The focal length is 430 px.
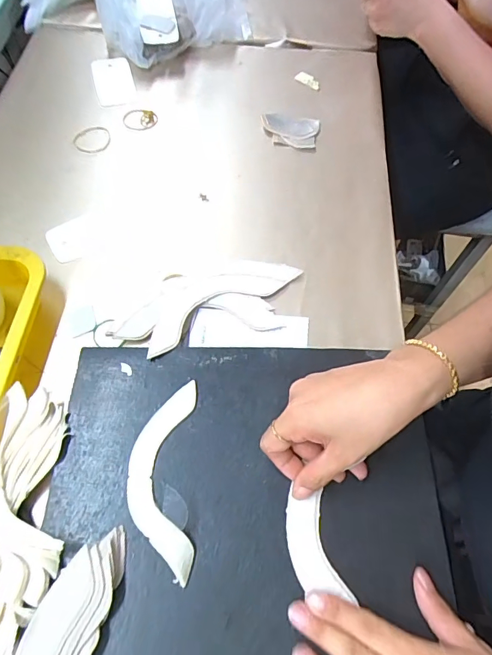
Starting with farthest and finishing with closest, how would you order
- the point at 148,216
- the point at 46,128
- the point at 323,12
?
the point at 323,12
the point at 46,128
the point at 148,216

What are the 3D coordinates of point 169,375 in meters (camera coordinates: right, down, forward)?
(-0.067, 0.043, 0.376)

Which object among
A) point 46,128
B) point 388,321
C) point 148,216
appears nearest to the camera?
point 388,321

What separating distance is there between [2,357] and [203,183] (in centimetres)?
28.9

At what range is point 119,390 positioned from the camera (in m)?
0.369

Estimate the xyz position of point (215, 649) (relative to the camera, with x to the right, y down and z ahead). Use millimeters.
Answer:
(-20, 216, 285)

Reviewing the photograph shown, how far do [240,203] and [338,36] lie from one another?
0.367 metres

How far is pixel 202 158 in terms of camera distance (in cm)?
52.8

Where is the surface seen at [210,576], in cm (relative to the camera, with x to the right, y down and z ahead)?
(-2.5, 17.9, 30.6)

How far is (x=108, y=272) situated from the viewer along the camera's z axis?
0.447 meters

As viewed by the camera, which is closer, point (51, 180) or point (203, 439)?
point (203, 439)

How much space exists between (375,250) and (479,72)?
0.939 feet

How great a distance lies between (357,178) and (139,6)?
1.263ft

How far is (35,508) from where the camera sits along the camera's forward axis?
13.58 inches

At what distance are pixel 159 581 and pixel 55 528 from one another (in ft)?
0.287

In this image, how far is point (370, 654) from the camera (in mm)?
267

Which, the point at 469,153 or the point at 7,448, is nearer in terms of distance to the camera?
the point at 7,448

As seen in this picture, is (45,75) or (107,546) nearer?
(107,546)

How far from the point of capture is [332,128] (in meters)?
0.570

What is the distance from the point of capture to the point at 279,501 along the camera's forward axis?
33.3 cm

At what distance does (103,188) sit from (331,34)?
0.437 m

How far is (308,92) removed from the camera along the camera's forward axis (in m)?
0.601

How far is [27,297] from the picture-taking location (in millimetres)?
408
